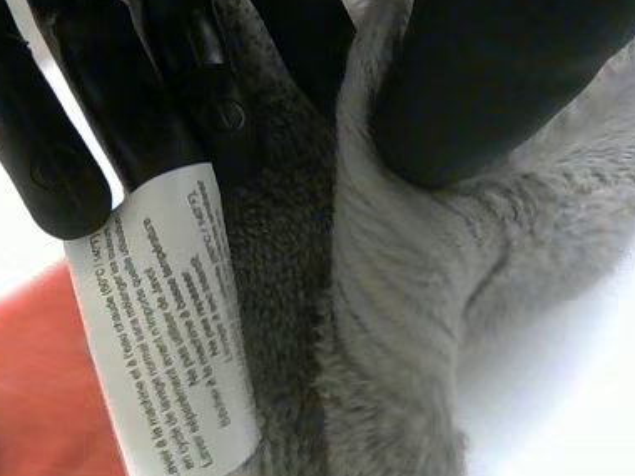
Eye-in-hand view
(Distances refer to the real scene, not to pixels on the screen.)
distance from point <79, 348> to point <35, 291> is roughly 7.8 cm
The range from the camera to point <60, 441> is 27.8 cm.
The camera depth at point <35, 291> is 37.8 cm.
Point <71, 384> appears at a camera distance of 30.1 cm.
